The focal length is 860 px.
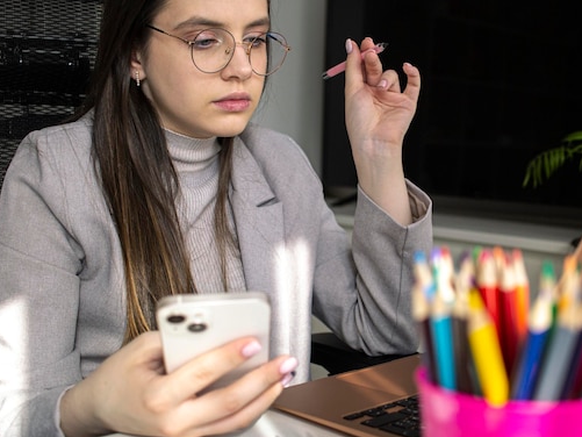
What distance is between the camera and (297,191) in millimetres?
1336

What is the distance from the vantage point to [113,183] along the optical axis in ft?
3.72

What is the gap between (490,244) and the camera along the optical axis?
2.45 meters

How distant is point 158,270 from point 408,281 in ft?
1.16

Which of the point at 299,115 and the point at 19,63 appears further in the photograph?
the point at 299,115

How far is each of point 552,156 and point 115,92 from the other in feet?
4.98

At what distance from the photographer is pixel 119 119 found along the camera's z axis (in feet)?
3.92

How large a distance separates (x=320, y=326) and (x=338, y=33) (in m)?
1.06

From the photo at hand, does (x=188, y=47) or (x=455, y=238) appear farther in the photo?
(x=455, y=238)

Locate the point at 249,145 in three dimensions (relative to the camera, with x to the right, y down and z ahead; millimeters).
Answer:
(-67, -117, 1376)

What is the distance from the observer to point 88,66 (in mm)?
1343

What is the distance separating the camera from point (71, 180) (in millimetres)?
1100

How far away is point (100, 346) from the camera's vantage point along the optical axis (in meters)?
1.10

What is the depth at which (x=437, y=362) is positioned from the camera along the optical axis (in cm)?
41

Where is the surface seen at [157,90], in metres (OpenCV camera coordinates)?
(-0.19, -0.18, 1.21)

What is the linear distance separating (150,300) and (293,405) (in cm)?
38

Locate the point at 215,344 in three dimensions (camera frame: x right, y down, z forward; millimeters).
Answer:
(-55, 91, 622)

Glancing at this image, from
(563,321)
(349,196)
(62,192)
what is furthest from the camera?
(349,196)

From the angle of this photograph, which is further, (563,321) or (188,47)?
(188,47)

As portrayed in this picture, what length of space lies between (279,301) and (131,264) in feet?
0.83

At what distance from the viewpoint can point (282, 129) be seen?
3180 mm

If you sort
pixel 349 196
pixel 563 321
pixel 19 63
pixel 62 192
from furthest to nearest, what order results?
1. pixel 349 196
2. pixel 19 63
3. pixel 62 192
4. pixel 563 321

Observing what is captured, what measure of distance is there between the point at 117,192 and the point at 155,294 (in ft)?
0.47
